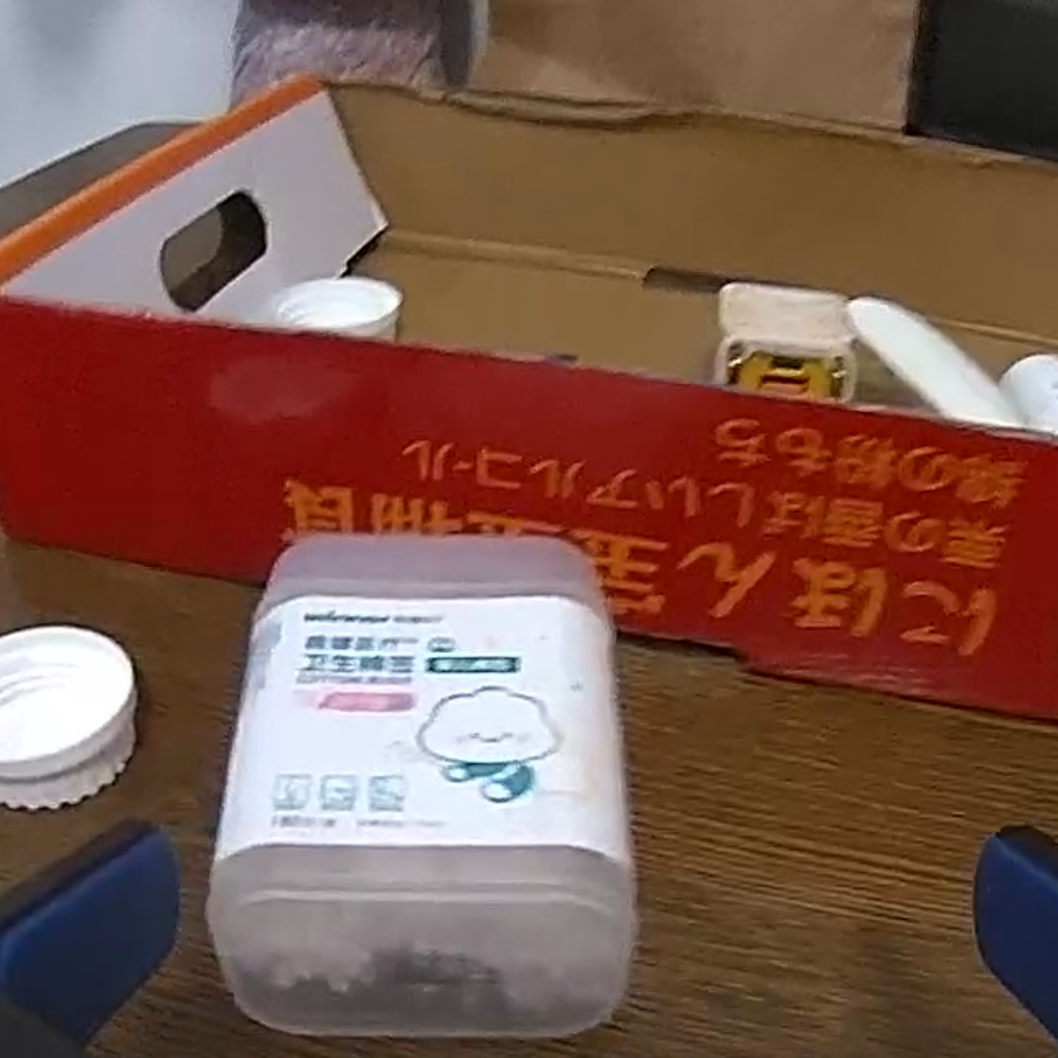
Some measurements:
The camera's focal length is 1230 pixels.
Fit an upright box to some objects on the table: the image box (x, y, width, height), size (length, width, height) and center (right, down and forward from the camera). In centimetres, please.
1. clear plastic container: [208, 536, 428, 501], [8.1, 6.0, 4.5], [-1.6, 4.6, 20.4] cm

